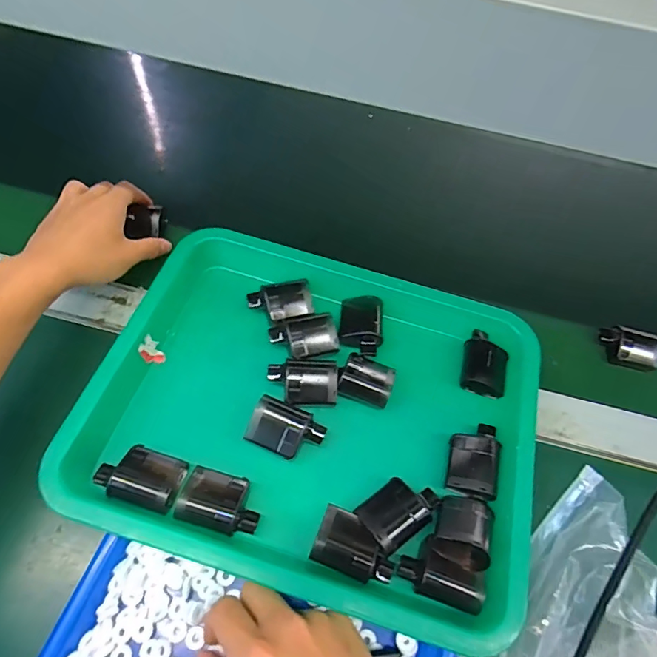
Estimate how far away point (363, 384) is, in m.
0.363
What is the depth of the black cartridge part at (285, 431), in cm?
35.2
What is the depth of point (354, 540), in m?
0.301
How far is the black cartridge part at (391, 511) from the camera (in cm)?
32.8
